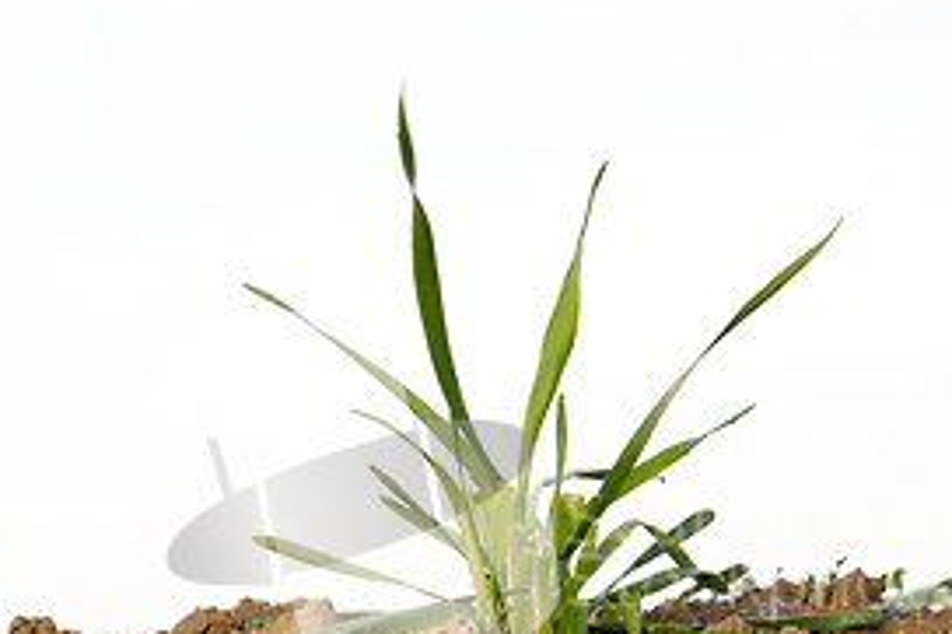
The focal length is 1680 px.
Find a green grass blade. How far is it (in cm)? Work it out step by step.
Position in the image: (432, 285)
Opposite edges: (397, 99), (481, 464)
Size in the image = √((481 − 397)² + (464 − 99)²) = 375 px
Physical size ≈ 8.5 cm
Depth = focal length × physical size / size in the image = 1680 × 8.5 / 375 = 38.1 cm
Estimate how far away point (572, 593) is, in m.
0.39
